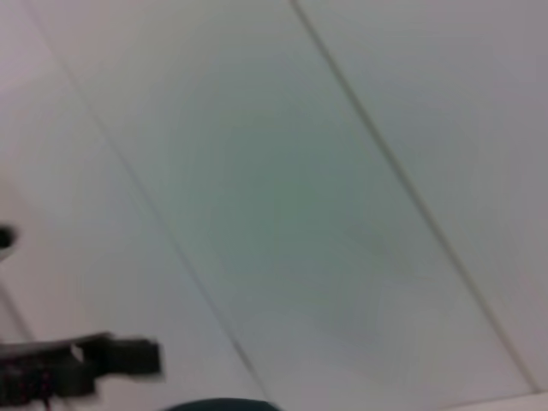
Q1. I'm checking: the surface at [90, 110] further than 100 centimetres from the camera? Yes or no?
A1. No

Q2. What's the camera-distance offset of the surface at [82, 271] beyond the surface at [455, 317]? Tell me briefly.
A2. Roughly 46.6 centimetres.

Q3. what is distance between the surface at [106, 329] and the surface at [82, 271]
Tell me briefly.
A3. Around 11.5 centimetres, point to point.

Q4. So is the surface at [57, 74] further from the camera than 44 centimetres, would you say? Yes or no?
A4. Yes

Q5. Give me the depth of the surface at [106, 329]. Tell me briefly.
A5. The depth is 96.3 centimetres.

